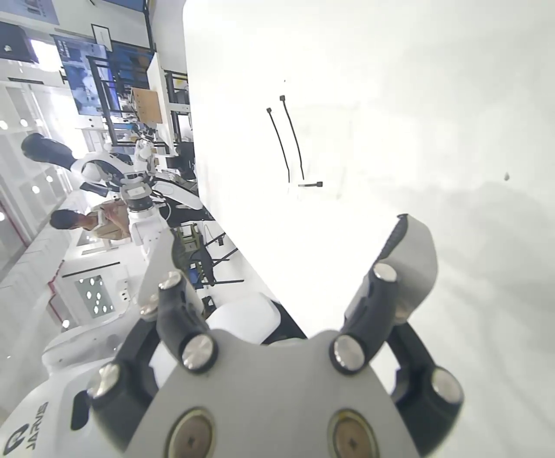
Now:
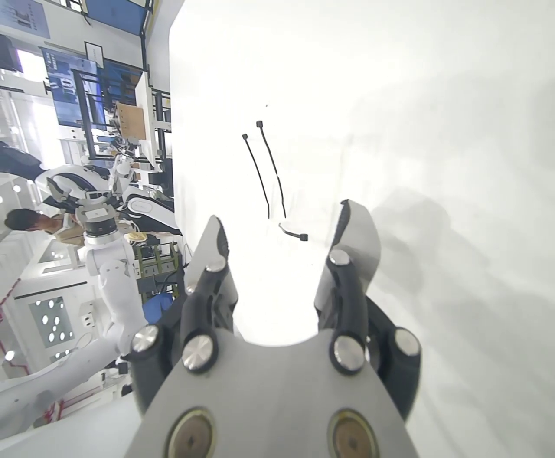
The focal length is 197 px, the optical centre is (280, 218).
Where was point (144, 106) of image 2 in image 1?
[158, 89]
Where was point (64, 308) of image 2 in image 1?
[103, 285]
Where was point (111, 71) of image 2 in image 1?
[119, 54]
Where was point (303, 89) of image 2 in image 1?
[317, 63]
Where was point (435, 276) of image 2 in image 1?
[418, 207]
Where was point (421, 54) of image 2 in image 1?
[412, 29]
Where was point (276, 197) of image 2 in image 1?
[295, 163]
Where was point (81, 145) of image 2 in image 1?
[100, 134]
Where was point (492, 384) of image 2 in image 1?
[455, 277]
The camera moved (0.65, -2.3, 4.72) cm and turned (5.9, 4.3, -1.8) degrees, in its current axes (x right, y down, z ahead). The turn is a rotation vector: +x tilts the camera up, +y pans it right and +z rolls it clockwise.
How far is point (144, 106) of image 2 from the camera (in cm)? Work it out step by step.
Match in image 1: (158, 89)
Lens distortion: small
Without the rotation = (158, 89) rotated by (-5.9, -4.3, 1.8) degrees = (149, 107)
Parallax in x = 149 − 144 = 5 px, too small to triangulate
Depth by eye ≈ 142.8 cm
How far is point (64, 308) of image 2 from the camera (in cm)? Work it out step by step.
Match in image 1: (103, 285)
Lens distortion: too large to triangulate
Depth by eye ≈ 363.7 cm
